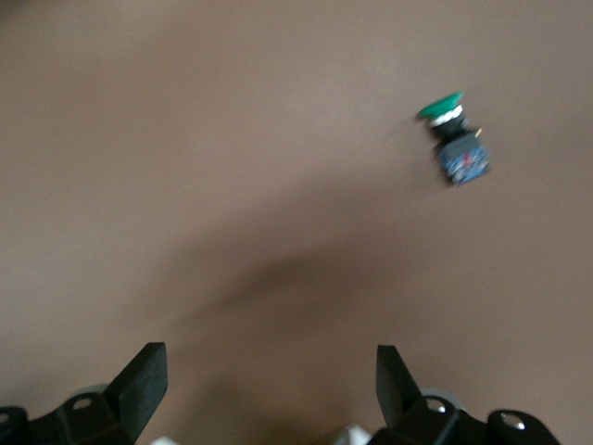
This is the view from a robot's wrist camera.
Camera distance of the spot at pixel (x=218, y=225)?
about 39.2 cm
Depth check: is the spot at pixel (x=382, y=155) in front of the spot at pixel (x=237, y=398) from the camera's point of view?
yep
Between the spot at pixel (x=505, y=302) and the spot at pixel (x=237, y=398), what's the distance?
about 32.3 cm
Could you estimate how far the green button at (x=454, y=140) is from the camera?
about 32.7 cm
